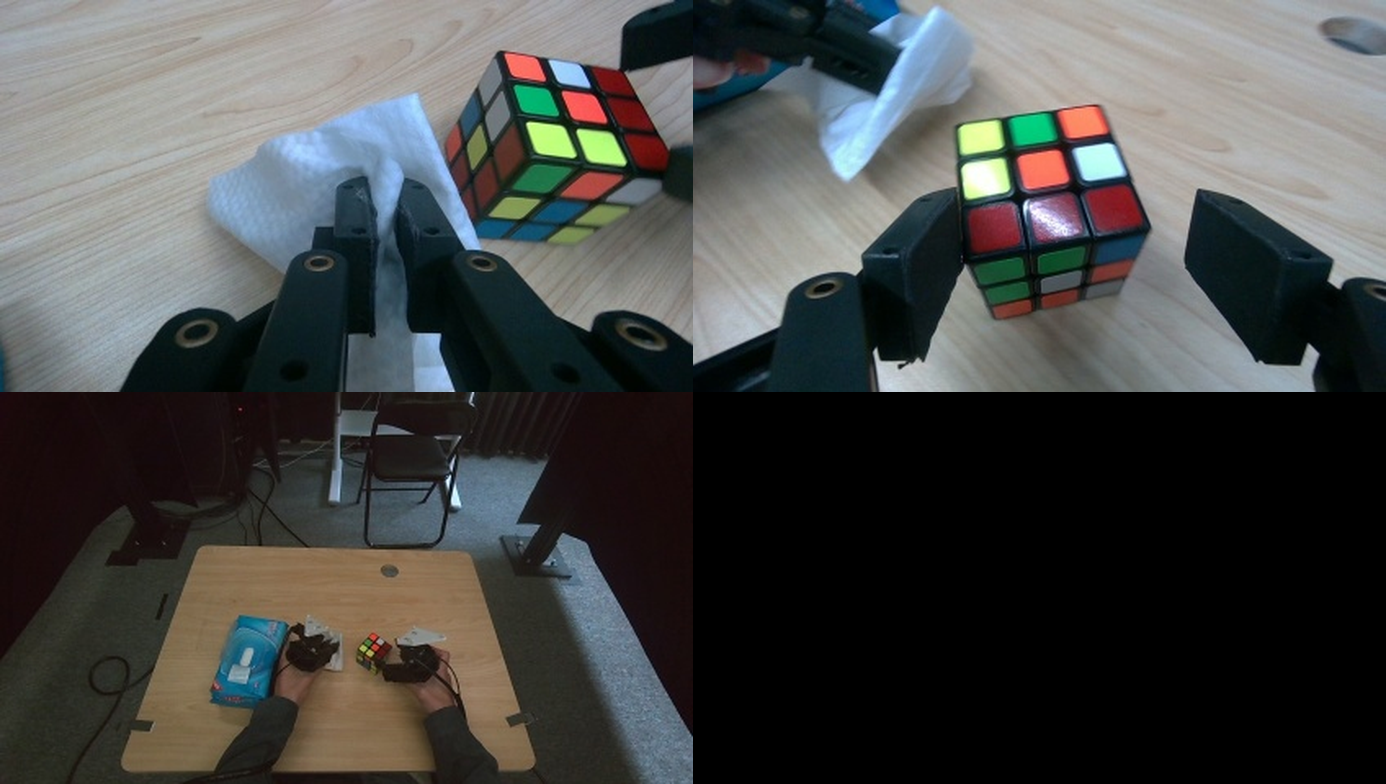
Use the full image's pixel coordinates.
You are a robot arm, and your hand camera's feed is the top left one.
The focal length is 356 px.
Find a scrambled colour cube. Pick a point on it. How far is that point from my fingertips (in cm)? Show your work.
Where the fingertips would meet: pixel (376, 220), depth ≈ 11.4 cm
Scrambled colour cube: pixel (555, 150), depth ≈ 11.4 cm
Forward = object depth - fingertip depth = 11.4 - 11.4 = 0.0 cm
Right of the fingertips ≈ 5.8 cm
Down from the fingertips ≈ -2.2 cm
Distance = √(forward² + right² + down²) = √(0.0² + 5.8² + (-2.2)²) = 6.2 cm
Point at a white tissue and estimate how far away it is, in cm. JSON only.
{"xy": [327, 175], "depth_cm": 9.8}
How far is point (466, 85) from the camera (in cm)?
21.5
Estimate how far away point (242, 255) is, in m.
0.140
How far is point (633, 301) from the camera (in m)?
0.153
